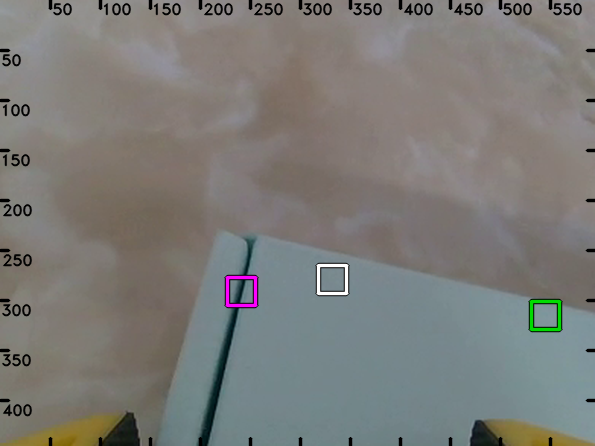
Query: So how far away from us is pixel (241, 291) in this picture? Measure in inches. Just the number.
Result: 4.4
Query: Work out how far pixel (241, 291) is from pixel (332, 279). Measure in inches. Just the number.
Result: 0.7
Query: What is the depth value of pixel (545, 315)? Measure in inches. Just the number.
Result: 4.7
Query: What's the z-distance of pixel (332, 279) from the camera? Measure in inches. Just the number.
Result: 4.6
